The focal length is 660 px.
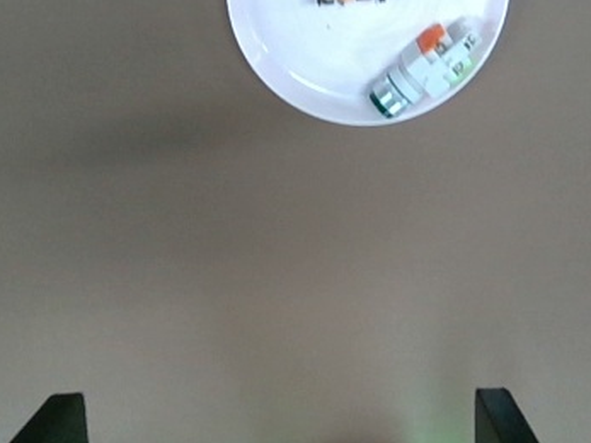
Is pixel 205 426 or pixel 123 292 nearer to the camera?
pixel 123 292

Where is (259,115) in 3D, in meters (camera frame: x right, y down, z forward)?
(-0.026, -0.079, 0.482)

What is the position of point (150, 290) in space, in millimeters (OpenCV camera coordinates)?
(-122, 57, 571)

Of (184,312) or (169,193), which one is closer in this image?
(169,193)

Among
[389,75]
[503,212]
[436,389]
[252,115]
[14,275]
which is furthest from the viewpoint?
[436,389]

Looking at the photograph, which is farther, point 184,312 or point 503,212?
point 184,312

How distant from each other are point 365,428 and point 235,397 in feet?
0.421

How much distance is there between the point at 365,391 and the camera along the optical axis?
624mm

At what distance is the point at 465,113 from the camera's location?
18.69 inches

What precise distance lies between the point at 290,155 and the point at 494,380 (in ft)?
0.964

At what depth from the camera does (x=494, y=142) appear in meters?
0.486

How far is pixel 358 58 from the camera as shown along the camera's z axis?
454 mm

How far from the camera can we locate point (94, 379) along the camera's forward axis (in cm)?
62.7

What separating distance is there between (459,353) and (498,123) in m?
0.224

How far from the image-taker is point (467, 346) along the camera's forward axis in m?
0.592

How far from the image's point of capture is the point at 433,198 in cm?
51.3

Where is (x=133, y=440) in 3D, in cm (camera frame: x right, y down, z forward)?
(-15.7, 21.2, 67.0)

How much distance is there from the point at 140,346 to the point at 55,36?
283mm

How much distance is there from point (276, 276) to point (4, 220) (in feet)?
0.735

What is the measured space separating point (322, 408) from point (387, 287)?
5.98 inches

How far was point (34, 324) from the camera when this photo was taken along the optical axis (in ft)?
1.955

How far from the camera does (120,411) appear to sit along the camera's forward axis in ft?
2.129

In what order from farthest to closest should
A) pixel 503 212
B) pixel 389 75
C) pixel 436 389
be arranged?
pixel 436 389 > pixel 503 212 > pixel 389 75
